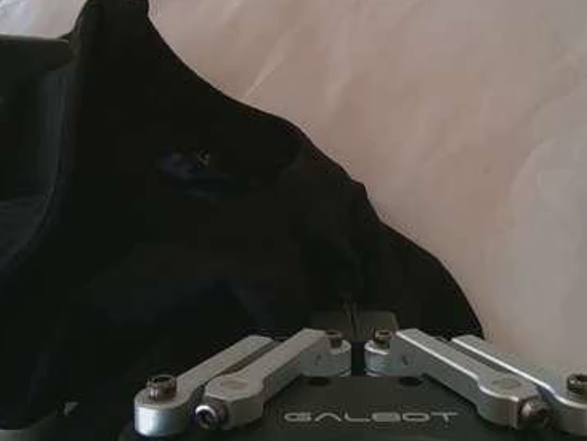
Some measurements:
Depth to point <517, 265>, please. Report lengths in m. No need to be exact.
Point <517, 265> sits about 0.24 metres away.
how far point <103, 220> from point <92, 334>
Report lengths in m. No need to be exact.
Around 0.05 metres.
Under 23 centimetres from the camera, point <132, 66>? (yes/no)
No
